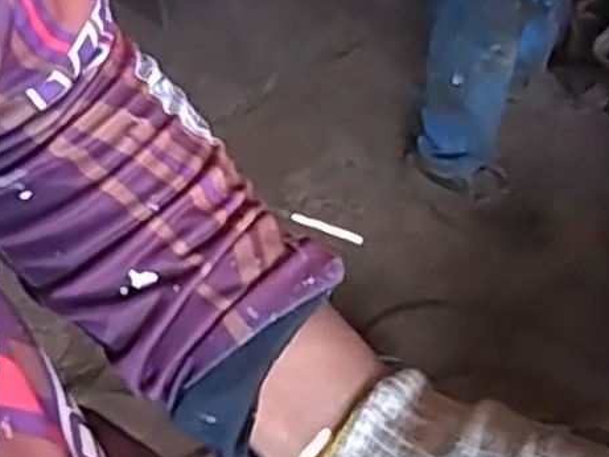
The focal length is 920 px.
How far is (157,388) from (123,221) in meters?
0.067

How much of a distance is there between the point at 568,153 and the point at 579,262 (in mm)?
287

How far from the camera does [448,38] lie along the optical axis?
1.336 metres

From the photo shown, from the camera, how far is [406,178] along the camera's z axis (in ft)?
5.552

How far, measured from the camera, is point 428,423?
33.5 centimetres

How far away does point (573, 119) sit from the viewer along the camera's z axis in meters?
1.740

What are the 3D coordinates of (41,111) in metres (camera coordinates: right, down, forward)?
(-0.097, -0.043, 0.334)

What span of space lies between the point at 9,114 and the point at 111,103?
38 mm

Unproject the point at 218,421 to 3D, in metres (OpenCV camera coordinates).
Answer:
(-0.032, 0.071, 0.351)

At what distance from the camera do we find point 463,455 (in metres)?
0.317

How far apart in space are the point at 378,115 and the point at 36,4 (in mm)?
1504

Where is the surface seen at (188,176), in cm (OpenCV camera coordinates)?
(-4.4, -2.1, 35.0)

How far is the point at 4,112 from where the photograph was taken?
1.067 ft

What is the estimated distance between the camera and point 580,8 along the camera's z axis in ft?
5.607

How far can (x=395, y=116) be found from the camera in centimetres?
176.3

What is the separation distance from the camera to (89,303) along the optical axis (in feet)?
1.165

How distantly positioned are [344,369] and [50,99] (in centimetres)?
14.6
